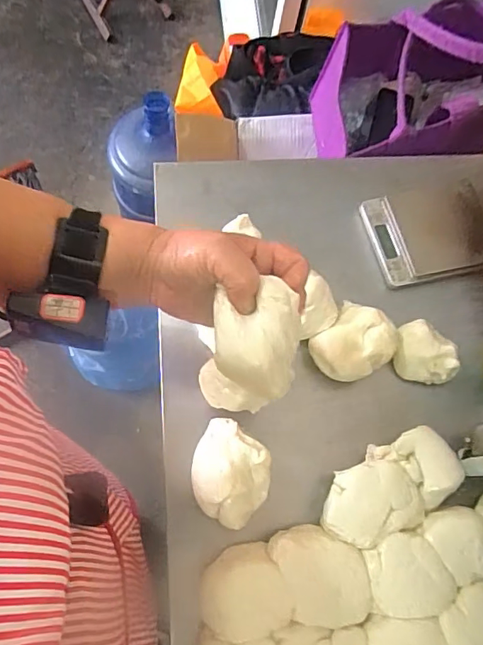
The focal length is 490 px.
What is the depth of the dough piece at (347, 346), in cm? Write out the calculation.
Opposite edges: (384, 313), (326, 376)
True span ~ 8.4 cm
Span in the image = sqrt((384 - 326)**2 + (376 - 313)**2) = 86 px
Distance from the camera = focal length * true span / span in the image = 490 * 8.4 / 86 = 47.9 cm
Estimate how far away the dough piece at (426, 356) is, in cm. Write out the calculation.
Opposite edges: (392, 362), (460, 362)
True span ~ 6.8 cm
Span in the image = 460 - 392 = 68 px
Distance from the camera = focal length * true span / span in the image = 490 * 6.8 / 68 = 49.0 cm
